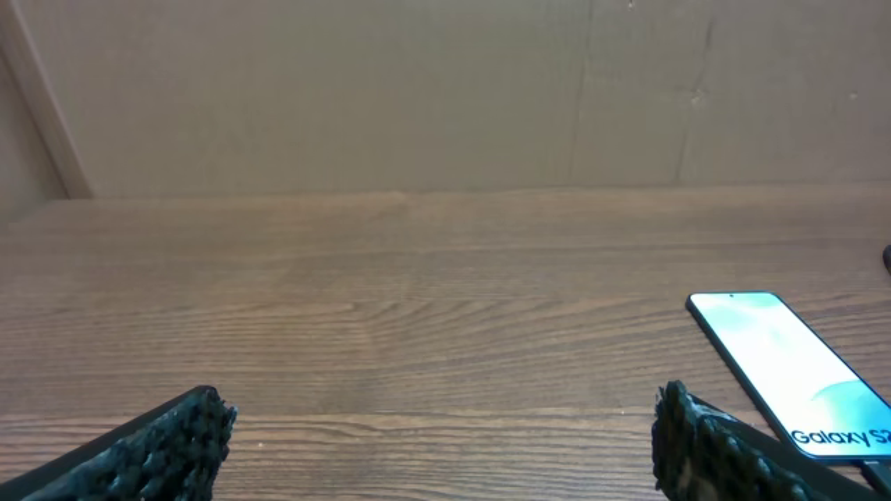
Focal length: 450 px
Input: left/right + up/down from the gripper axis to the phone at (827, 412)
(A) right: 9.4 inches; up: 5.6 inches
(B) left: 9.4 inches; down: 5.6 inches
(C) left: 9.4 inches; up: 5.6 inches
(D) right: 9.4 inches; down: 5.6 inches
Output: D
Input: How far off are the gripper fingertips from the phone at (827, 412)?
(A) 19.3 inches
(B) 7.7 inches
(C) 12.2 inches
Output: C
